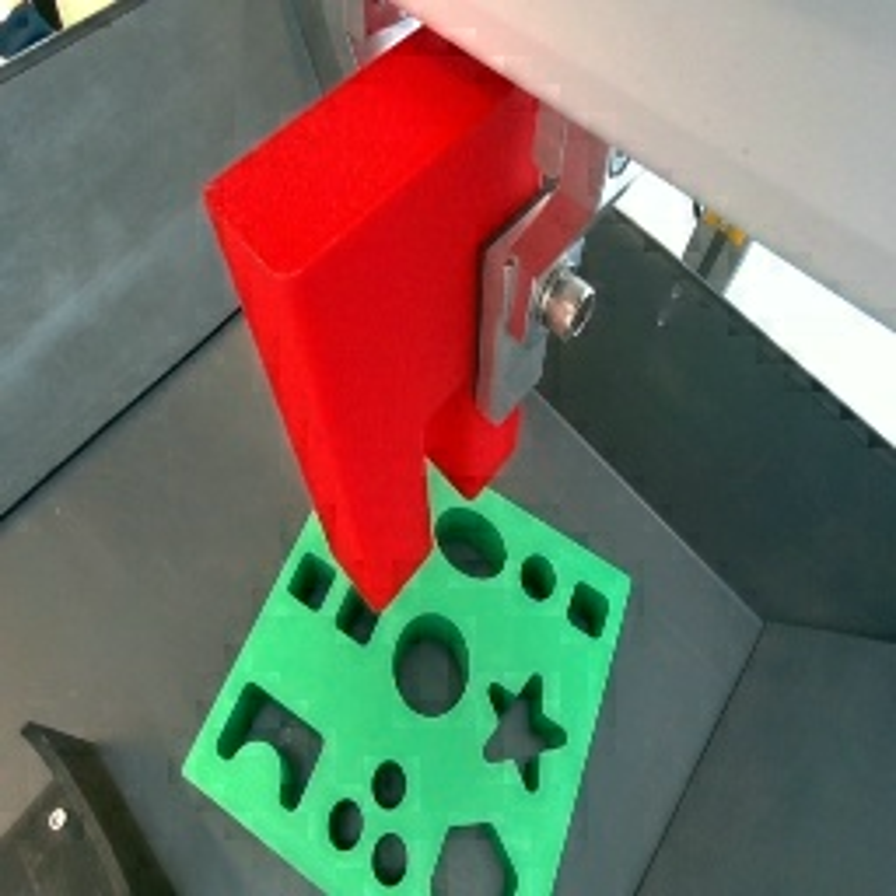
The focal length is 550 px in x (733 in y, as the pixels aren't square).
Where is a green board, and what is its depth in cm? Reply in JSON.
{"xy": [449, 729], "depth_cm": 36.0}
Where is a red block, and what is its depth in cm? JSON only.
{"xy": [351, 239], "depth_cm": 9.6}
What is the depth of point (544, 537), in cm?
41.3
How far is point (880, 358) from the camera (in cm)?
55.3
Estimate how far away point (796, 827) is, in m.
0.342
